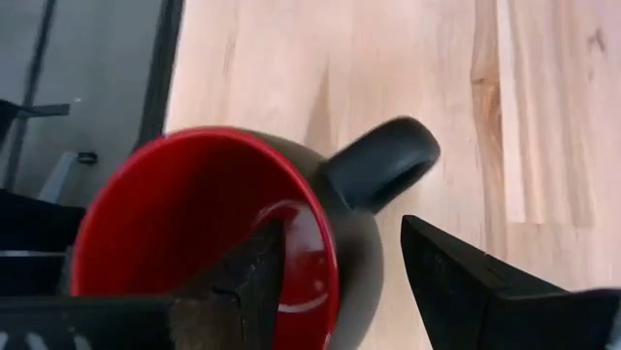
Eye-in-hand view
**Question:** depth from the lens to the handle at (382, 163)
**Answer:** 10.2 cm.

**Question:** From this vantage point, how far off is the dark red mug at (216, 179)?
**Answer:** 13.6 cm.

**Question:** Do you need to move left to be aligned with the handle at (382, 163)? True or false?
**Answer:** False.

